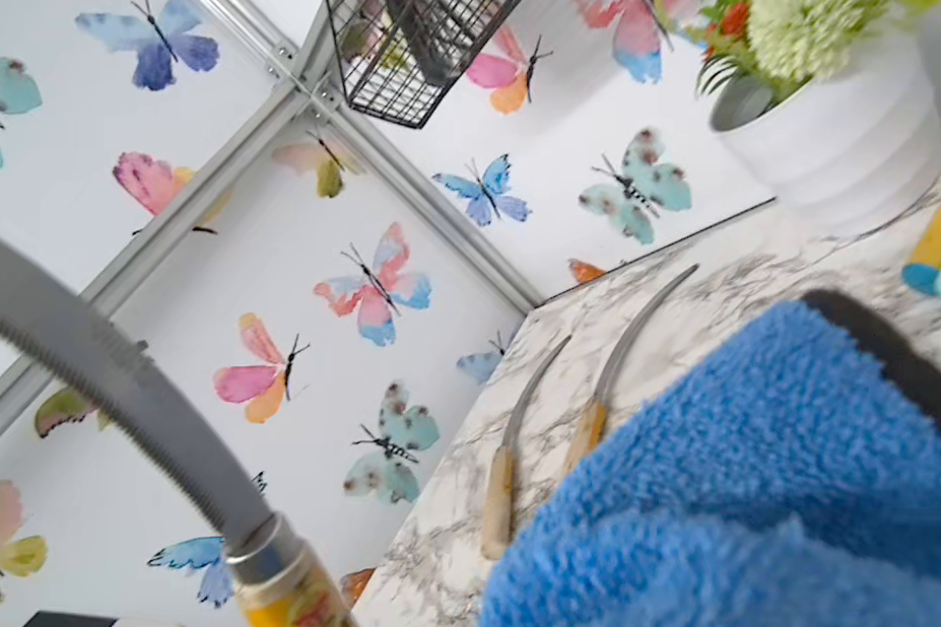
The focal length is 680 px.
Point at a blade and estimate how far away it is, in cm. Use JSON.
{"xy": [672, 285], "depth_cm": 63.5}
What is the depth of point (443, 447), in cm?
89.6
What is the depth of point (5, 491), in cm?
65.8
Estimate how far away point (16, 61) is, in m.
0.696
